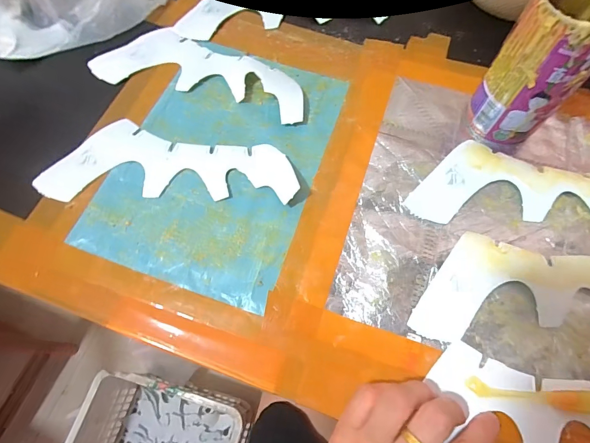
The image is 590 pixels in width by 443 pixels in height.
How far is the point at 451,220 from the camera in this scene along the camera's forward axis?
297mm

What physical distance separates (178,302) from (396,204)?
192 millimetres

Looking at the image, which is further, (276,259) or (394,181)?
(394,181)

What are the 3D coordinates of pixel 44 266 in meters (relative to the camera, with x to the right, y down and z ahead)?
(-0.190, 0.034, 0.267)

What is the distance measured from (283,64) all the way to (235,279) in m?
0.224

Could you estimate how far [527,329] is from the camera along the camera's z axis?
0.263 metres

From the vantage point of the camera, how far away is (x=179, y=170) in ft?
0.997

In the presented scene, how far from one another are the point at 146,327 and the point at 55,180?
0.145 m

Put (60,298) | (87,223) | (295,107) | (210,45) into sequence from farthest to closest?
(210,45) > (295,107) > (87,223) > (60,298)

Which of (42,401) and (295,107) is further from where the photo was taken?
(42,401)

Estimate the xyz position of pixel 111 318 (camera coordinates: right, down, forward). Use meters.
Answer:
(-0.133, 0.070, 0.255)

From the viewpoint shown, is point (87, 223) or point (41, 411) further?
point (41, 411)

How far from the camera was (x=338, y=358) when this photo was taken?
25.5 cm

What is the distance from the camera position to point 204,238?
11.12 inches

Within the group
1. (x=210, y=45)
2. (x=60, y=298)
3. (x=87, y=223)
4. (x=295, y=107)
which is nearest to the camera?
(x=60, y=298)

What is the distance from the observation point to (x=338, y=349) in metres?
0.256

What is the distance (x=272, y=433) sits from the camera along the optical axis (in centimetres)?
45.8

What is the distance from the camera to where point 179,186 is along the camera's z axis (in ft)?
0.984

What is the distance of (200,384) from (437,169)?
0.842 metres

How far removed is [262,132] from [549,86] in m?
0.228

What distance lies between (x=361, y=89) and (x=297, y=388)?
271 mm

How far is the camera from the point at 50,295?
10.11 inches

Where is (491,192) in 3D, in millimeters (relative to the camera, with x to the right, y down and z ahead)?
(169, -25, 303)
